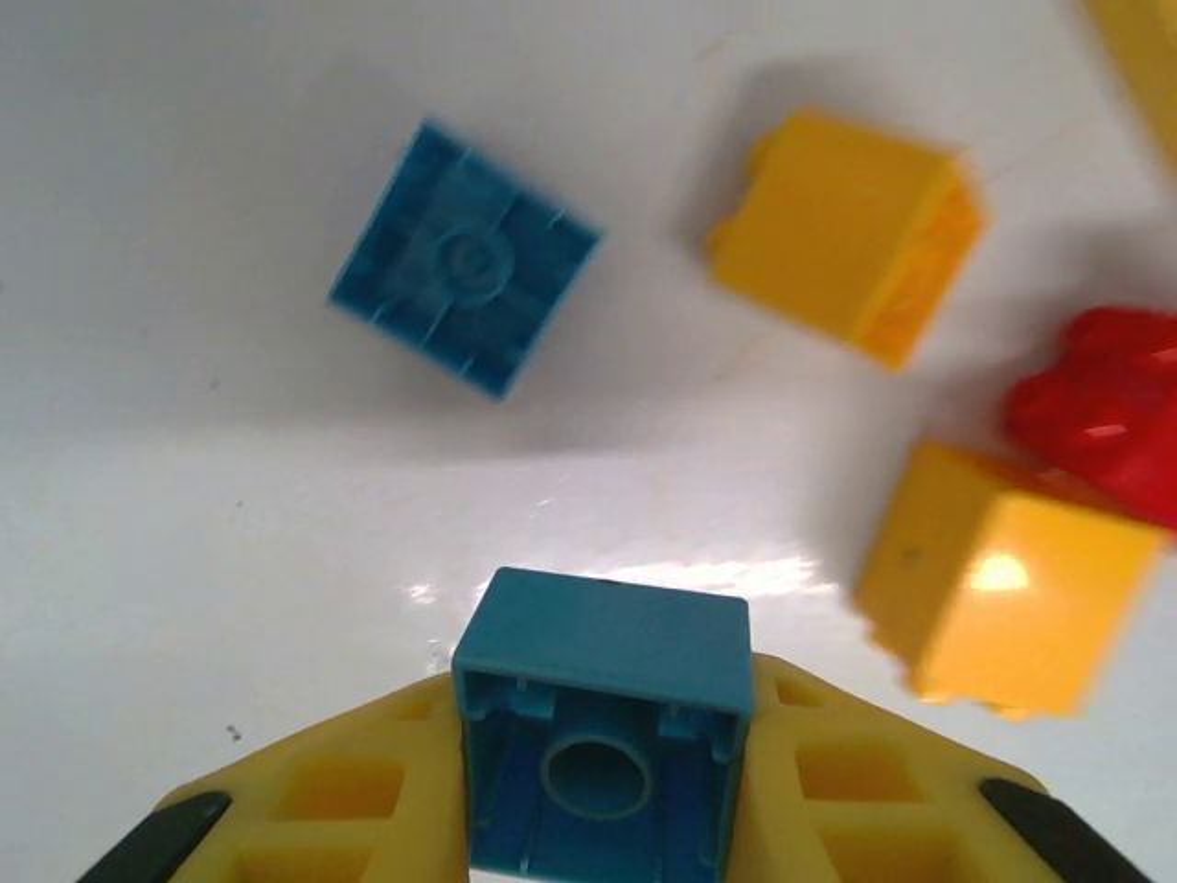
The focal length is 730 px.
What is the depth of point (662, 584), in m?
0.153
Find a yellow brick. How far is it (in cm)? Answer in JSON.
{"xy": [1146, 35], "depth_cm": 11.7}
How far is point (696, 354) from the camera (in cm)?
14.0
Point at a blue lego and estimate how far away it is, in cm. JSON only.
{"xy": [602, 690], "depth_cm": 7.3}
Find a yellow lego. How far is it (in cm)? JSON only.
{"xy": [856, 229], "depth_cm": 10.9}
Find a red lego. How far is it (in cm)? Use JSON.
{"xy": [1097, 414], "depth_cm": 12.1}
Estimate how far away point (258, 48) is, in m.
0.122
